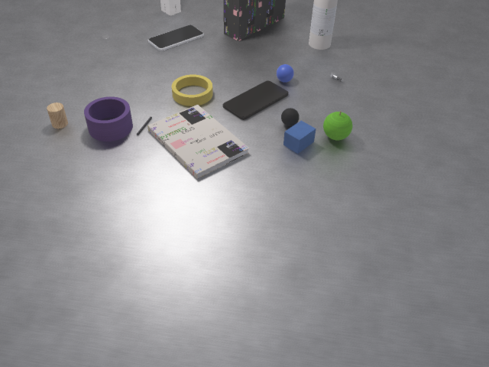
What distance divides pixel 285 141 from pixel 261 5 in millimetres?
514

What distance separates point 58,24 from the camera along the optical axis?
1.413 m

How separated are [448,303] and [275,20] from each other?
0.964m

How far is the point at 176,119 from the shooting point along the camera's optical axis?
1.084 metres

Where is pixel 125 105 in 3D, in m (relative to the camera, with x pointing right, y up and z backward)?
(-0.254, 0.167, -1.060)

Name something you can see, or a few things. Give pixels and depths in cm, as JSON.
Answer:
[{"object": "block", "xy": [299, 137], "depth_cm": 101.4}, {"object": "book", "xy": [198, 141], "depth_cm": 103.4}]

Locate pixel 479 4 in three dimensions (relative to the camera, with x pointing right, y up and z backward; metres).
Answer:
(0.739, 0.561, -1.563)

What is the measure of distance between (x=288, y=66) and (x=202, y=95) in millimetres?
225

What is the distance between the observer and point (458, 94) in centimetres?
120.2

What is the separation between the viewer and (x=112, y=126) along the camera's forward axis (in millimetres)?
1024

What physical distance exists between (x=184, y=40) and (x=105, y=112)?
1.211ft

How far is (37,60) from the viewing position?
1.271m

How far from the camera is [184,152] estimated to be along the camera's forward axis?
100.7cm

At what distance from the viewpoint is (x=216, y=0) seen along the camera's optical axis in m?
1.546

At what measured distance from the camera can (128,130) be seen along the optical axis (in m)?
1.062

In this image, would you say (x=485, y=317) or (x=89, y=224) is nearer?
(x=485, y=317)

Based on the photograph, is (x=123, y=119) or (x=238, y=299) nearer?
(x=238, y=299)

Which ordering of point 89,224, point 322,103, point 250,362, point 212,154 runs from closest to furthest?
point 250,362, point 89,224, point 212,154, point 322,103
